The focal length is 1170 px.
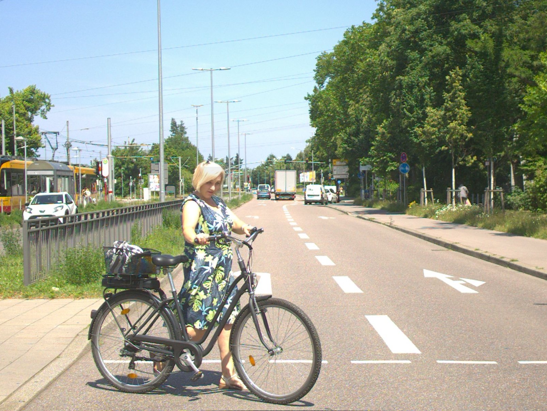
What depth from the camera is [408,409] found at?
787 centimetres

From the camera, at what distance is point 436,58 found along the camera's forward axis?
5923 centimetres

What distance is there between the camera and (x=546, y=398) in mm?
8514

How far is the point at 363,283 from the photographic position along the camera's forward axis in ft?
60.0

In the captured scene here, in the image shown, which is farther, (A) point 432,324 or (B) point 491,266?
(B) point 491,266

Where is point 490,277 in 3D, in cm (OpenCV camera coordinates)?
(363, 120, 1958)

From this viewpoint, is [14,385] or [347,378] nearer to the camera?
[14,385]

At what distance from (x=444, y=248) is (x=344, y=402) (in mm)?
21149

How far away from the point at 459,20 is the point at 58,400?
54.0m

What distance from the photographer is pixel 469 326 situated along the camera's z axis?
1265 centimetres

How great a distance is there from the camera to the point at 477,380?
9194 millimetres

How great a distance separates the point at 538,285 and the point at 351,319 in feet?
18.7

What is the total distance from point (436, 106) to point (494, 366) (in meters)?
49.4

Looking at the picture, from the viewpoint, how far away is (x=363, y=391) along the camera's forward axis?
341 inches

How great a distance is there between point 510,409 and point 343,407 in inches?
45.4

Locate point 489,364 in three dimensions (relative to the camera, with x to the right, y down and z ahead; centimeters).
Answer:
(184, 135, 999)

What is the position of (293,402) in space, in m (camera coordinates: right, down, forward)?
(0.13, 1.33, 8.00)

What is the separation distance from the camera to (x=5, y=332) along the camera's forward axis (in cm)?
1139

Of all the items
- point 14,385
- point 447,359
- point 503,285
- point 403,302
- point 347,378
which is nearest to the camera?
point 14,385

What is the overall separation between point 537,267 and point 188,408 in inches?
533

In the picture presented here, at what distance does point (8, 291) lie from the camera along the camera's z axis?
15.2m

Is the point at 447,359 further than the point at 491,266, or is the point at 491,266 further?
the point at 491,266

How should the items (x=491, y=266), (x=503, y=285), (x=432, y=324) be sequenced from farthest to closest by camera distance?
1. (x=491, y=266)
2. (x=503, y=285)
3. (x=432, y=324)
